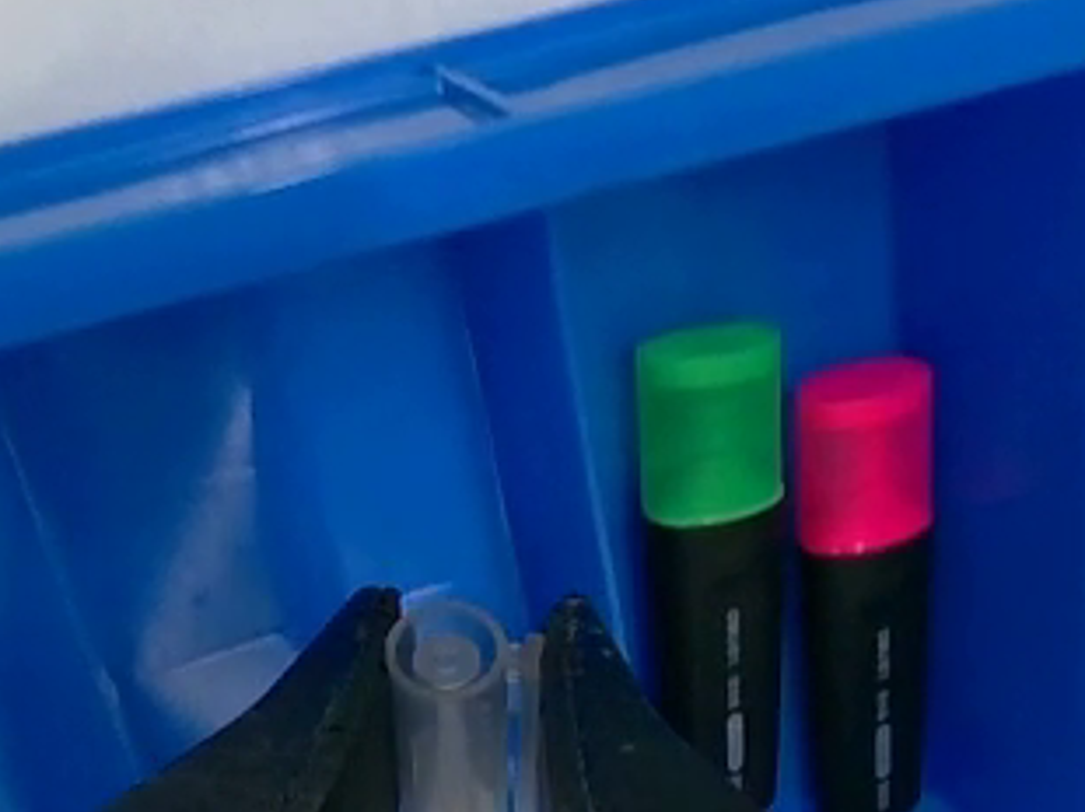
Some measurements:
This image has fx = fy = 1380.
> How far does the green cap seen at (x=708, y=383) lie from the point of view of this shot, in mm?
The distance between the lens and the green cap seen at (x=708, y=383) is 236 mm.
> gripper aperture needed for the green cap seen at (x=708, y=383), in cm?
The true width of the green cap seen at (x=708, y=383) is 2.6 cm.
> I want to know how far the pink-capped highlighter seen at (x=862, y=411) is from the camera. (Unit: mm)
The pink-capped highlighter seen at (x=862, y=411) lies at roughly 247 mm from the camera.
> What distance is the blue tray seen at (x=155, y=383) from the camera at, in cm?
The blue tray seen at (x=155, y=383) has a depth from the camera of 22.5 cm.
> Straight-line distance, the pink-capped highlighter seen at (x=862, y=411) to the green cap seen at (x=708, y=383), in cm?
The direct distance between the pink-capped highlighter seen at (x=862, y=411) and the green cap seen at (x=708, y=383) works out to 3.1 cm.
